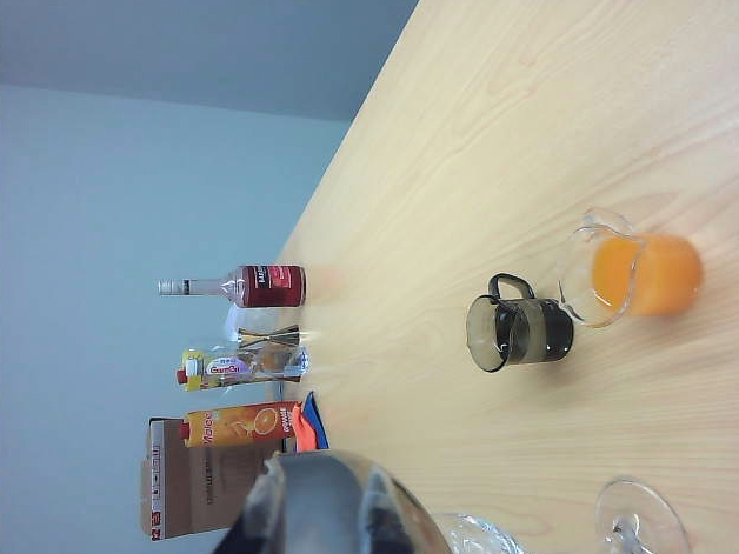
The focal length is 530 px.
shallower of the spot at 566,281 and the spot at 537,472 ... The spot at 566,281.
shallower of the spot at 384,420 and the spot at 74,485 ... The spot at 384,420.
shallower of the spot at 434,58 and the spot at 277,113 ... The spot at 434,58.
